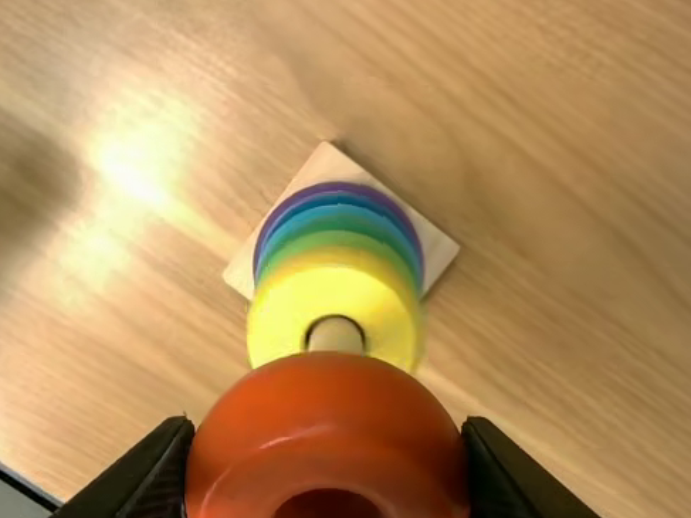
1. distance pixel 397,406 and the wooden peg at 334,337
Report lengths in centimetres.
About 6.0 cm, straight-line.
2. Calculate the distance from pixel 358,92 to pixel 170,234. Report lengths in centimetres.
The distance is about 12.0 cm.
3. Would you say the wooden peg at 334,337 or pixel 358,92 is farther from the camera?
Pixel 358,92 is farther.
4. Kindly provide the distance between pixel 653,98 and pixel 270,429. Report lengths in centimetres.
About 27.2 cm, straight-line.
